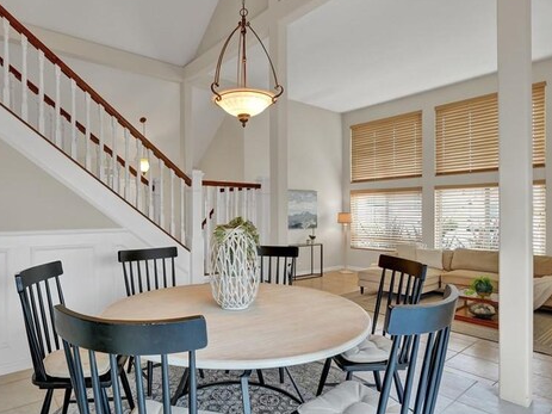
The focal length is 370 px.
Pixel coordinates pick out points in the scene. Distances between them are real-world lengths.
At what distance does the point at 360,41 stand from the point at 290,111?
254 cm

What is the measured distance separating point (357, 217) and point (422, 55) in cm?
373

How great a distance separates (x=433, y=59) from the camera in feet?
18.7

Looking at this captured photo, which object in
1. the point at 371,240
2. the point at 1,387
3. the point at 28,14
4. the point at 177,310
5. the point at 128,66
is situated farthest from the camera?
the point at 371,240

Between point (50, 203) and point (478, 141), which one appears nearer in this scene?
point (50, 203)

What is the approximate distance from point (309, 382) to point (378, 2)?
4.15 metres

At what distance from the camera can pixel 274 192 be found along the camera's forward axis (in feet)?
13.1

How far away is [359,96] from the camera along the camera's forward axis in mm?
7399

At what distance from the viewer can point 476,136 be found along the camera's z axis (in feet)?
21.5

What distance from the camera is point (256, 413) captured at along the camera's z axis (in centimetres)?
220

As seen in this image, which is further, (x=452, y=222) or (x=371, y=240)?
(x=371, y=240)

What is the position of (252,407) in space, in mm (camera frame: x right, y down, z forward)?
(-153, 1258, 2255)

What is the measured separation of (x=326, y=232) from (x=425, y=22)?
4.52 meters

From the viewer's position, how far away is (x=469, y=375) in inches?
113

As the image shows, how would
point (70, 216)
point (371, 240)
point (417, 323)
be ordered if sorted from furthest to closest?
1. point (371, 240)
2. point (70, 216)
3. point (417, 323)

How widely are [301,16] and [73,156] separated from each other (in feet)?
8.80

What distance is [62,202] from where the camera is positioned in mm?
2909

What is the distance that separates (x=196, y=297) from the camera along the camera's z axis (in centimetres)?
206

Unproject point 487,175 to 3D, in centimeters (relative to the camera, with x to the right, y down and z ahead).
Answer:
(351, -50, 641)

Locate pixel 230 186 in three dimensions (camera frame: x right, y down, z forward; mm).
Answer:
(-523, -224, 4174)

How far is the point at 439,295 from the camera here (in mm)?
5795

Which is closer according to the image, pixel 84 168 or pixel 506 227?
pixel 506 227

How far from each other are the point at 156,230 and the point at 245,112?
1.51 meters
